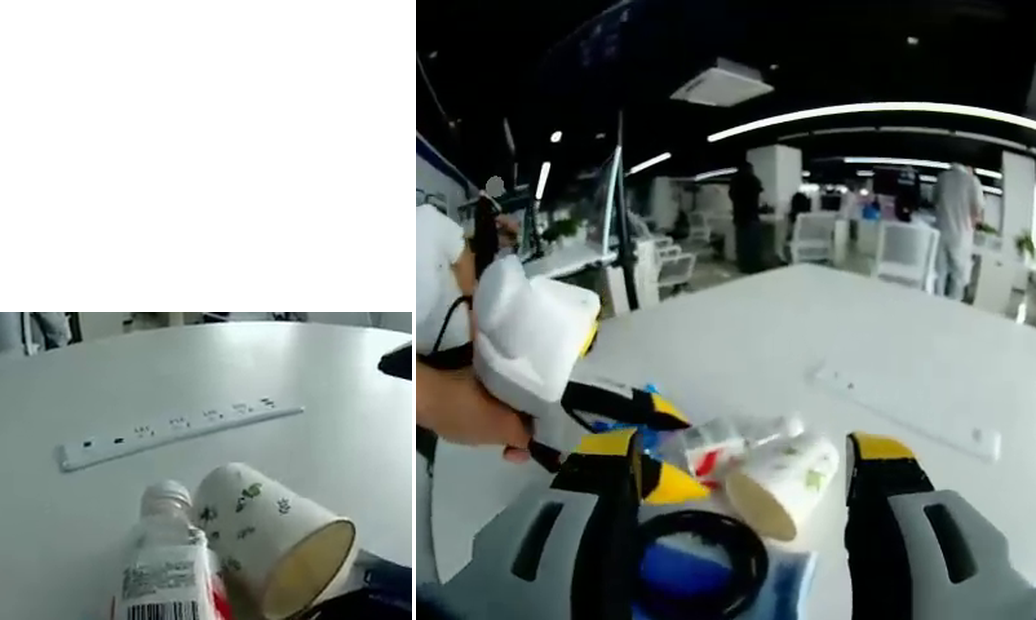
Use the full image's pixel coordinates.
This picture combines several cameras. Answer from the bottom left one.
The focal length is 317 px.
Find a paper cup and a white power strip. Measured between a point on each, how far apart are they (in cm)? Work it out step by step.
Paper cup: at (274, 542), depth ≈ 13.3 cm
White power strip: at (177, 424), depth ≈ 34.2 cm
Gap in the image plane ≈ 10.9 cm
Depth gap = 34.2 - 13.3 = 20.9 cm
Total distance = sqrt(gap in the image plane^2 + depth gap^2) = sqrt(10.9^2 + 20.9^2) = 23.6 cm
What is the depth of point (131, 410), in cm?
37.4
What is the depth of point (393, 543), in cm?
20.2
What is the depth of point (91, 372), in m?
0.51
